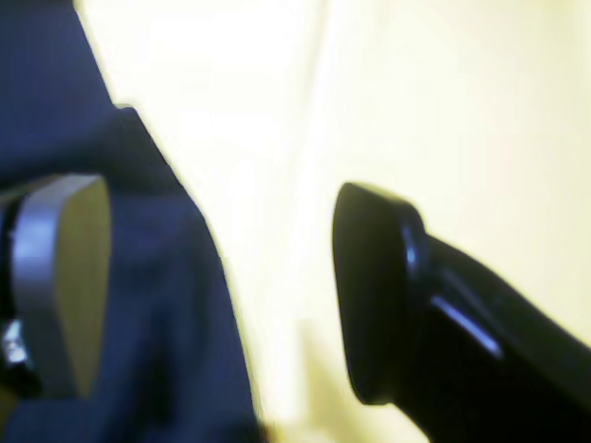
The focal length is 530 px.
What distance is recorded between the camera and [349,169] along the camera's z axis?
12.24 inches

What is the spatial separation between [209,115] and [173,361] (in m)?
0.14

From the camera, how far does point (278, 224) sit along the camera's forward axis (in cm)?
28.2

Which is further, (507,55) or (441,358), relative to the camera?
(507,55)

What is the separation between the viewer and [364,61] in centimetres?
34.2

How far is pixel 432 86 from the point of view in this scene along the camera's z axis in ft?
1.17

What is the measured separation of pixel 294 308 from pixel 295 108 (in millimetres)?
117

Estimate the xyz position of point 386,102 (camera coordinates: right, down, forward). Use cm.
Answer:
(5.4, -7.3, 33.8)

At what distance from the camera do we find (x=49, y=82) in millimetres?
259

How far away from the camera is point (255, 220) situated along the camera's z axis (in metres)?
0.28

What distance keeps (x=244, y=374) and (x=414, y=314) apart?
0.18 metres

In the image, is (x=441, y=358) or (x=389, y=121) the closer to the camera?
(x=441, y=358)

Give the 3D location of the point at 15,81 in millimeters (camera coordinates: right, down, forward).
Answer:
(-142, -72, 252)

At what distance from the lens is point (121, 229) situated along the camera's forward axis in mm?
249

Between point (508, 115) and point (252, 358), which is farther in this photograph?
point (508, 115)

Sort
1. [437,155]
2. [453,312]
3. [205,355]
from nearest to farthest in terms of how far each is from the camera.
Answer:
[453,312] < [205,355] < [437,155]

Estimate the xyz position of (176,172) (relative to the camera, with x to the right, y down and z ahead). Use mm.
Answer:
(-63, -26, 271)

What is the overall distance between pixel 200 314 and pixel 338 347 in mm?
73

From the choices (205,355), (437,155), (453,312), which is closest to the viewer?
(453,312)

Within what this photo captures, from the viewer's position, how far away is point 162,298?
247mm

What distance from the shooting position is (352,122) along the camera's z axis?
1.060ft

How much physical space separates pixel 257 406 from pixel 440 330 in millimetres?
185

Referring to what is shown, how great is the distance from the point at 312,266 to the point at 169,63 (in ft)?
0.45
